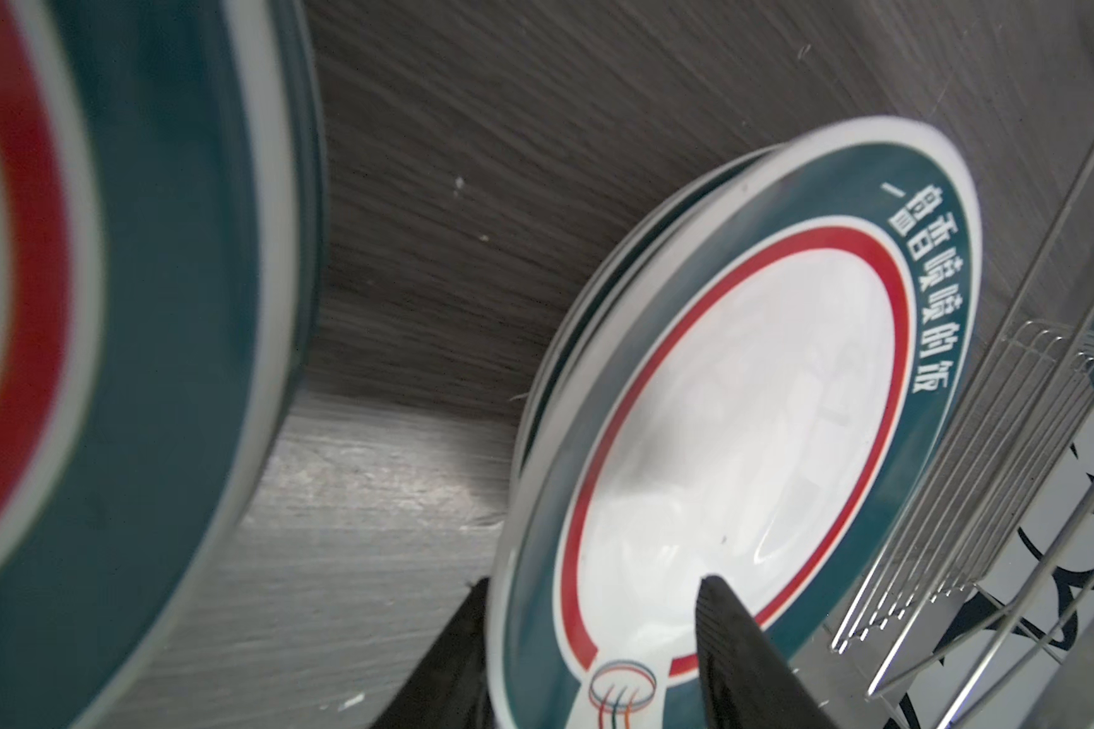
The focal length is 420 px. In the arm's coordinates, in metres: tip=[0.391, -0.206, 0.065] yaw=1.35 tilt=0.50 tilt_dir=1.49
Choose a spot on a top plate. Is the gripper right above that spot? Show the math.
Top plate: at (740, 432)
Spot straight below the gripper: (564, 555)
Gap right in the picture ≈ 0.066 m
Gap up in the picture ≈ 0.010 m
Picture right, in the arm's axes = (cos(yaw), sin(yaw)) = (cos(1.35), sin(1.35)) = (0.219, 0.976)
Picture up, in the arm's axes = (-sin(yaw), cos(yaw)) = (-0.976, 0.219)
Move = gap right × picture right + gap up × picture up = 0.066 × (0.219, 0.976) + 0.010 × (-0.976, 0.219) = (0.005, 0.067) m
Target = tip + move = (0.391, -0.206) + (0.005, 0.067) = (0.396, -0.139) m
Length of the move = √(0.005² + 0.067²) = 0.067 m
Lined up (within 0.02 m)? 0.067 ≥ 0.02, so no
